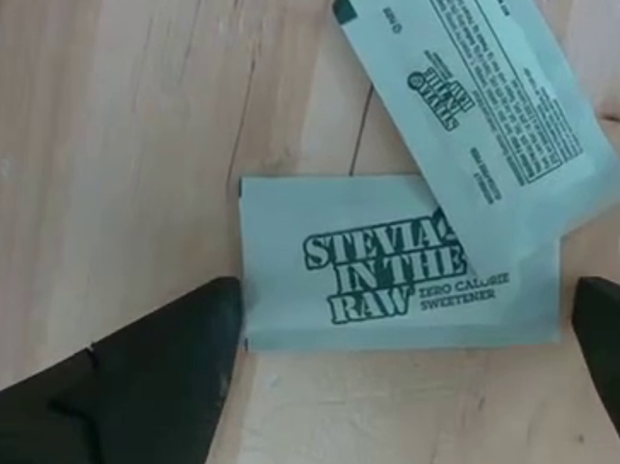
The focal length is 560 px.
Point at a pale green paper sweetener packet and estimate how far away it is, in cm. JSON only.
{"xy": [362, 282], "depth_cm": 11.2}
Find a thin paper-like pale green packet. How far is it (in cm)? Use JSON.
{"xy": [438, 16], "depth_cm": 10.8}
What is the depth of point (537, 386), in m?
0.113
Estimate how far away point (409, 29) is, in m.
0.109
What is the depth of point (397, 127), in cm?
11.0
